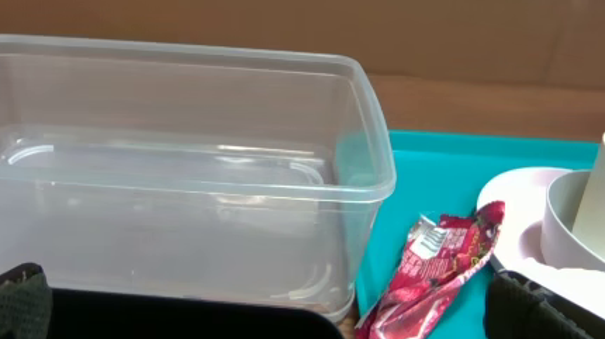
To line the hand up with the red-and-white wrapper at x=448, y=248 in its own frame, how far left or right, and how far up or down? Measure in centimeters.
11.4 centimeters to the right, 12.4 centimeters down
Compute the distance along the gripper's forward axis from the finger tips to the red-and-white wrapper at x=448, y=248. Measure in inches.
6.2 inches
